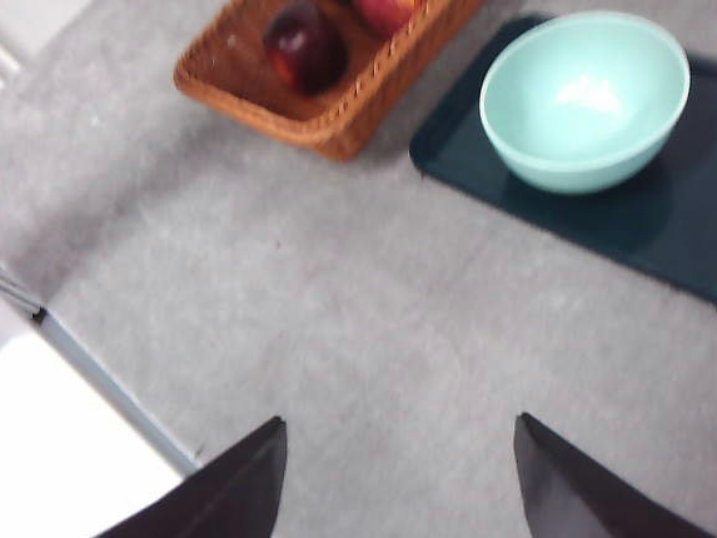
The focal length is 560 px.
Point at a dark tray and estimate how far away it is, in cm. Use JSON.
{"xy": [697, 222], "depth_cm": 34.1}
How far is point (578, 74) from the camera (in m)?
0.390
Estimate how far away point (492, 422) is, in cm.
32.7
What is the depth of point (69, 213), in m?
0.529
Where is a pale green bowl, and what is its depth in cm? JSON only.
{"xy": [583, 99], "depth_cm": 39.6}
